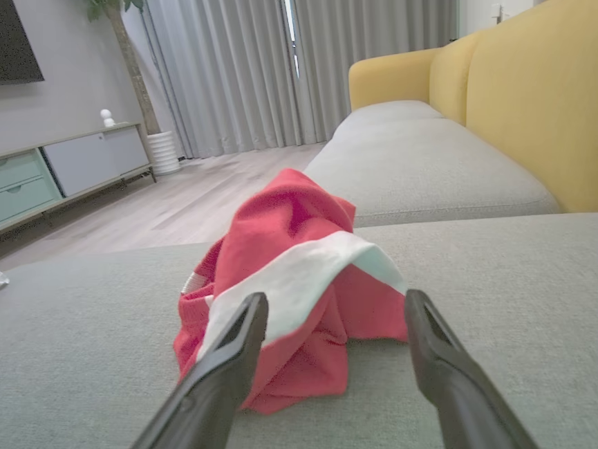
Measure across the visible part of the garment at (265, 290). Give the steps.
True size ≈ 11.4 cm
Edge pixels: (222, 237), (345, 387)
Apparent size = sqrt((345 - 222)^2 + (387 - 237)^2) = 194 px
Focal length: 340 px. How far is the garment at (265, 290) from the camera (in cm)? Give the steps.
Distance = focal length * true size / apparent size = 340 * 11.4 / 194 = 20.0 cm
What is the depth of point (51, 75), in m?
2.371
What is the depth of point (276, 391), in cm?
20.9
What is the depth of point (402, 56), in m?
2.486
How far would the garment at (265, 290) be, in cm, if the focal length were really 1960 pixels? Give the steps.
Distance = focal length * true size / apparent size = 1960 * 11.4 / 194 = 115.2 cm
